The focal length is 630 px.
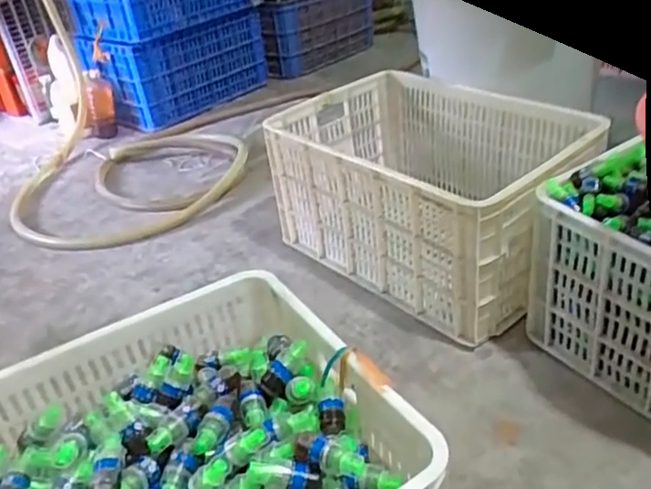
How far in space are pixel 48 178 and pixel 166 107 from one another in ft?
1.755

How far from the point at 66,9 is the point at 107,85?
391mm

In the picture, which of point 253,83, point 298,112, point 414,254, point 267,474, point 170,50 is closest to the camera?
point 267,474

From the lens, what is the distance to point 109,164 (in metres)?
1.986

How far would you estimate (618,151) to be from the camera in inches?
41.06

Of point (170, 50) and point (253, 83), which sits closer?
point (170, 50)

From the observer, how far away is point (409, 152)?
1654mm

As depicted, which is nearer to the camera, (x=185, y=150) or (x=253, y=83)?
(x=185, y=150)

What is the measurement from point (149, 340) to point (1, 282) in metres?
0.847

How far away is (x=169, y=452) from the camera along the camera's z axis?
2.320 feet

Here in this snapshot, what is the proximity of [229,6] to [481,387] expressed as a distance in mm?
1795

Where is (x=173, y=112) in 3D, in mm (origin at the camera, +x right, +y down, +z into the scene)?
(-554, -481, 2291)

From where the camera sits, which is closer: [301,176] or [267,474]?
[267,474]

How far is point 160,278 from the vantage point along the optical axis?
145.9 centimetres

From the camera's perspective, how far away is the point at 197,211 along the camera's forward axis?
163.5cm

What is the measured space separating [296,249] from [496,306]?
527 mm

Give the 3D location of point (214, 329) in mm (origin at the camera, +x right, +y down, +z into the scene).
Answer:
(-162, 124, 916)

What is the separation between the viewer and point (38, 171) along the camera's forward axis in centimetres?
197.2

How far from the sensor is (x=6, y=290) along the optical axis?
1.475m

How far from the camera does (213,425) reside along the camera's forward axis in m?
0.719

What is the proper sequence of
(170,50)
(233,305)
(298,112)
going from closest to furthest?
(233,305), (298,112), (170,50)

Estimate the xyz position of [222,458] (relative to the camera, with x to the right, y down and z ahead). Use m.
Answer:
(-0.109, 0.227, 0.667)

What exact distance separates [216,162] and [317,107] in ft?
1.796
